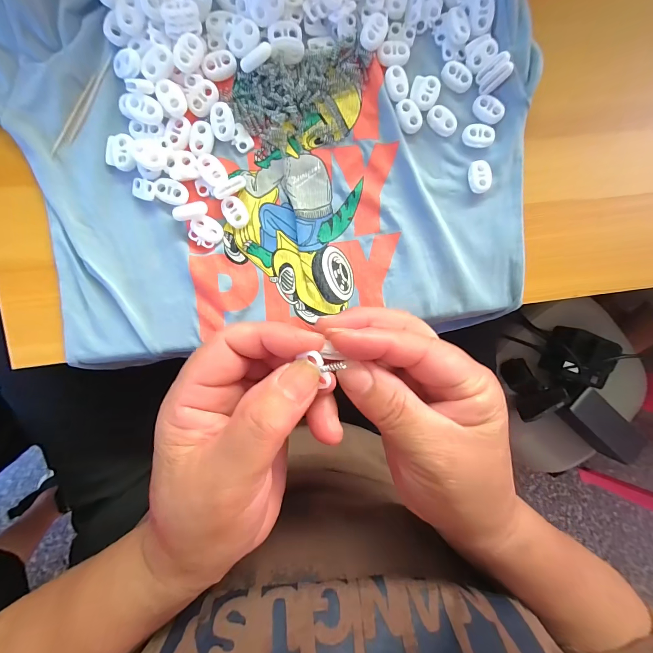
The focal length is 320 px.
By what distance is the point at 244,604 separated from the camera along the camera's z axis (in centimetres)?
17.3

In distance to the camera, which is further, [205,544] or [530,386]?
[530,386]

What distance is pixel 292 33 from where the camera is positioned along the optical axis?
8.27 inches

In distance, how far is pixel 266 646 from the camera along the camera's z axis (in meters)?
0.156

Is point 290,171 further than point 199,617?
Yes

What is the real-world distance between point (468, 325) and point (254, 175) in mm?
202

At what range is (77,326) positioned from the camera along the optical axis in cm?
21.4

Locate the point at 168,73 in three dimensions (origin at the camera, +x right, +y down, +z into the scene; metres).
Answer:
(-0.100, -0.160, 0.202)

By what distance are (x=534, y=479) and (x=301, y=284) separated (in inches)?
37.29

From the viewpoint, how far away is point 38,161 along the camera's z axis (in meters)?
0.204

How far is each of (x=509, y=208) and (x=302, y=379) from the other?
0.207m

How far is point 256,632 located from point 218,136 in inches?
11.25

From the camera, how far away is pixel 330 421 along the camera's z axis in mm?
144

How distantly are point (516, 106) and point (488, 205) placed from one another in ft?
0.218

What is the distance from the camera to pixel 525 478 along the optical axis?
33.11 inches

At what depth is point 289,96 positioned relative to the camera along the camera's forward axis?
0.694ft

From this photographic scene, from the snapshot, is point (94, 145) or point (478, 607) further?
point (94, 145)

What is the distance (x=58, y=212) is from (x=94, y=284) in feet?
0.164

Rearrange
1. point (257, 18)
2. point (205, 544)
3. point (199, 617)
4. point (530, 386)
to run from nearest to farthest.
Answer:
1. point (205, 544)
2. point (199, 617)
3. point (257, 18)
4. point (530, 386)

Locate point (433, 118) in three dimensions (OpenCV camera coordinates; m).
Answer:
(0.075, -0.145, 0.223)

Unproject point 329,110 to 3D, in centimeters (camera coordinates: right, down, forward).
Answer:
(0.2, -14.8, 21.8)

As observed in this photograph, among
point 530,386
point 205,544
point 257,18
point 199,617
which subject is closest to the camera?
point 205,544

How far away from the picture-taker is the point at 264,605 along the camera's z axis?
17.1 cm
